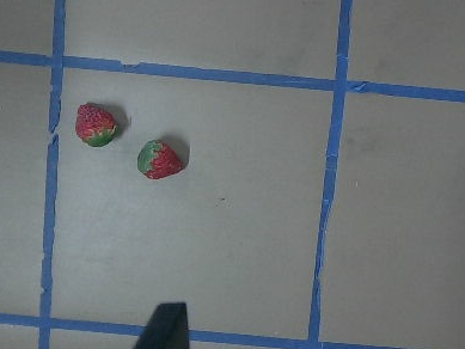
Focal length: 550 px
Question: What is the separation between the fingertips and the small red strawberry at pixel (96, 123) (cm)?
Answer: 35.7 cm

